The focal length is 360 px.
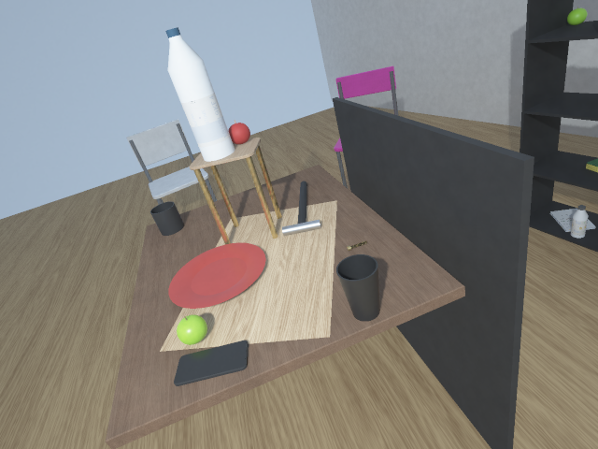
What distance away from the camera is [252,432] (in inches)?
55.20

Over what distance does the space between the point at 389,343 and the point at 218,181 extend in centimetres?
104.3

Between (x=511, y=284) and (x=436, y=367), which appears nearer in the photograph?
(x=511, y=284)

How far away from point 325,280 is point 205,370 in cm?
32.0

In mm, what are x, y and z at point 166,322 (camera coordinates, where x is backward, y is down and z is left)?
(-853, 230, 312)

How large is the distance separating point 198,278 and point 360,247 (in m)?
0.437

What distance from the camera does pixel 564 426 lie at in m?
1.157

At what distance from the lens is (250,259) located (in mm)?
975

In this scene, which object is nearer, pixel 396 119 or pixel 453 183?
pixel 453 183

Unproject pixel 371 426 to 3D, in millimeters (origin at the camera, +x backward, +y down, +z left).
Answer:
(-1309, 729, -262)

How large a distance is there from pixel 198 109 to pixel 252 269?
0.419 meters

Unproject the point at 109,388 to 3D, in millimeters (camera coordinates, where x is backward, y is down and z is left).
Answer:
(-1782, 808, 932)

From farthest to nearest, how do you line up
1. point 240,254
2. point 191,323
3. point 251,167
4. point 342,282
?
point 240,254 → point 251,167 → point 191,323 → point 342,282

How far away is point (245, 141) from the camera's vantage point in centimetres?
100.7

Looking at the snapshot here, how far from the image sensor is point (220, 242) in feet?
3.662

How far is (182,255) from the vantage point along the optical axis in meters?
1.108

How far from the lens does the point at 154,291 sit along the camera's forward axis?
979mm

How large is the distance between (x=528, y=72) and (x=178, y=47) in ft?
5.297

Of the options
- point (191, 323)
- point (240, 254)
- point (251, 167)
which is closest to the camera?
point (191, 323)

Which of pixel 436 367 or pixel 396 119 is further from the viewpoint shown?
pixel 436 367

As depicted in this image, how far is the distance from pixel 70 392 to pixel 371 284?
1893 mm

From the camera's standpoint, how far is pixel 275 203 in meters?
1.127

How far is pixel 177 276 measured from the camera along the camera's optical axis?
98.7 cm
